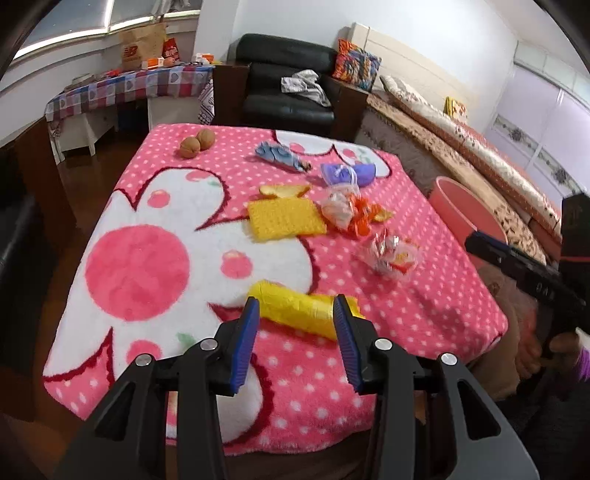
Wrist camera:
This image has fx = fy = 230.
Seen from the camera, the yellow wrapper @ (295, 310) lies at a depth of 6.2 inches.
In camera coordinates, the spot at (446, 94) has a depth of 62.4 inches.
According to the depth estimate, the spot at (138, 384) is 2.0 inches from the camera.
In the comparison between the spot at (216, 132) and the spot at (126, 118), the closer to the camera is the spot at (216, 132).
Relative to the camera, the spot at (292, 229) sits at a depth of 9.4 inches.
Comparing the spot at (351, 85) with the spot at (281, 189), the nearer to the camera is the spot at (281, 189).
